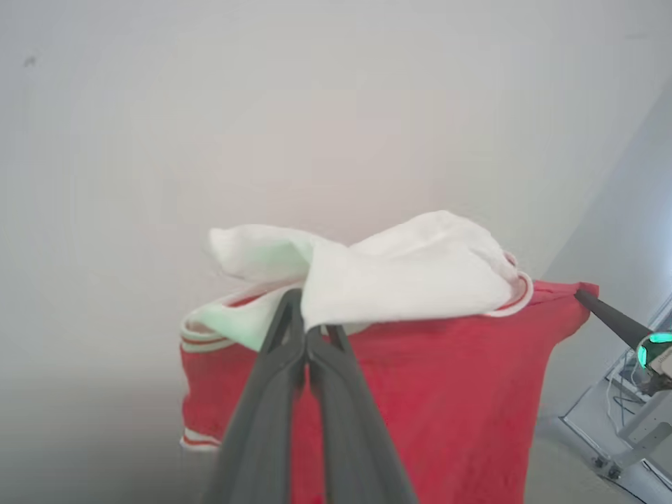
the depth at the spot at pixel [131, 65]?
1. 27 centimetres 2. 17 centimetres
1. 27 centimetres
Which is at less depth: the spot at pixel [53, 61] or the spot at pixel [31, 306]?
1. the spot at pixel [53, 61] 2. the spot at pixel [31, 306]
1. the spot at pixel [53, 61]
Where along the depth axis is the spot at pixel [210, 128], counting from the camera?
1. 17 centimetres 2. 60 centimetres 3. 9 centimetres 4. 32 centimetres
4. 32 centimetres
What's the length of the vector from the spot at pixel [31, 306] to the spot at pixel [131, 65]?
1. 25 centimetres 2. 9 centimetres 3. 42 centimetres 4. 15 centimetres
1. 25 centimetres
How far does the spot at pixel [18, 221] lie from the point of view of this shot?
1. 13 centimetres 2. 6 centimetres 3. 28 centimetres
3. 28 centimetres
At what distance from the camera does the spot at pixel [169, 225] appear?
1. 147 centimetres 2. 34 centimetres 3. 308 centimetres 4. 71 centimetres
2. 34 centimetres
